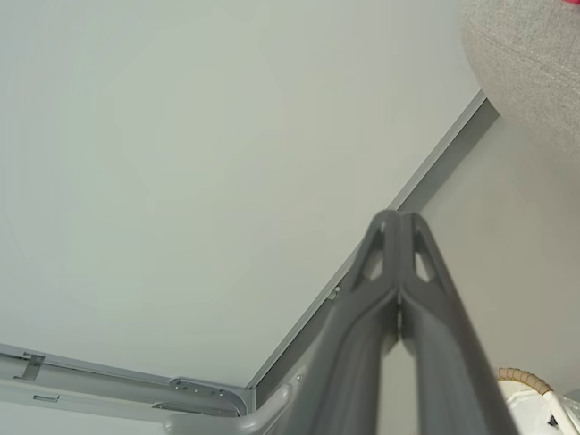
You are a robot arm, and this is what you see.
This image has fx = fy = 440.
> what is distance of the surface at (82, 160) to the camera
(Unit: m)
0.693 m
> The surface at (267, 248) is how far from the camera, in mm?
822 mm
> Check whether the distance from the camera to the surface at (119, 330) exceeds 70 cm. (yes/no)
Yes
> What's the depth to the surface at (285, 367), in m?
1.061 m
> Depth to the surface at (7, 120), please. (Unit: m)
0.651 m
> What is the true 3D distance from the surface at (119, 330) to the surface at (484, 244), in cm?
68.2 cm
